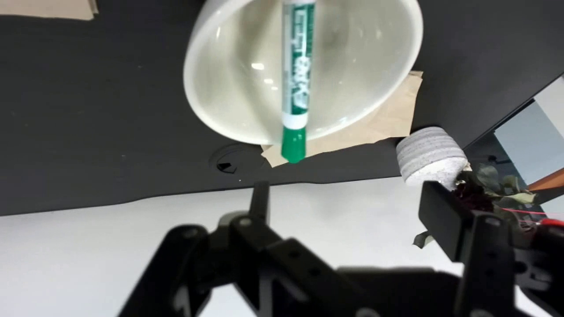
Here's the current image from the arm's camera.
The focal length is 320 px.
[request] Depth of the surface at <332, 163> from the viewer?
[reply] approximately 44.7 centimetres
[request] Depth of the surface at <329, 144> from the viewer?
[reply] approximately 38.5 centimetres
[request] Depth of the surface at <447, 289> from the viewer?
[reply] approximately 8.8 centimetres
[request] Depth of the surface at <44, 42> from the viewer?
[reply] approximately 19.5 centimetres
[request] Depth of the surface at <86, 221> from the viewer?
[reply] approximately 41.7 centimetres
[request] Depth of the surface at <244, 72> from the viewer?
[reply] approximately 22.2 centimetres
